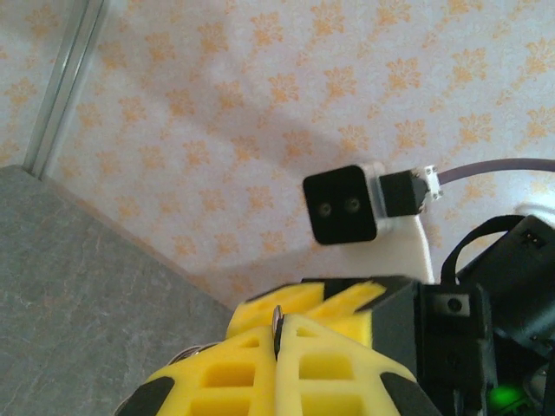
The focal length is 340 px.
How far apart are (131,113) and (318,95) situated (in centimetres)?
34.7

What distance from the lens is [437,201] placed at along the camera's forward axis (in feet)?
1.91

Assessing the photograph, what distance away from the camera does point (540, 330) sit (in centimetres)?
18.5

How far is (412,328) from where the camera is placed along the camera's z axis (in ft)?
0.45

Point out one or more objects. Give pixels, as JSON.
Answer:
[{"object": "keyring", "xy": [277, 317]}]

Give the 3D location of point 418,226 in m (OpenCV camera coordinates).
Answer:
(0.077, 0.009, 0.180)

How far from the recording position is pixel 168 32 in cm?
56.9

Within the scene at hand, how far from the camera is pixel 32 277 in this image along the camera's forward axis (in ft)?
1.65

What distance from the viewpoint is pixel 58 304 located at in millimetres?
494

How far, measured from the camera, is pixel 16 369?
1.328 feet

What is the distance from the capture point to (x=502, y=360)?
217mm

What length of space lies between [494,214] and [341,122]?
30.3cm

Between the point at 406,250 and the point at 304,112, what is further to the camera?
the point at 304,112

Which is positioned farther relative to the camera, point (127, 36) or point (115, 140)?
point (115, 140)

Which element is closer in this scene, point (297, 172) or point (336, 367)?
point (336, 367)

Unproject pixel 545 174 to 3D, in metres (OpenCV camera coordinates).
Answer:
(0.431, -0.054, 0.534)

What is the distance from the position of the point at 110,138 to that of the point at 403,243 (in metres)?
0.63

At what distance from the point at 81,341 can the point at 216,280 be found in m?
0.30
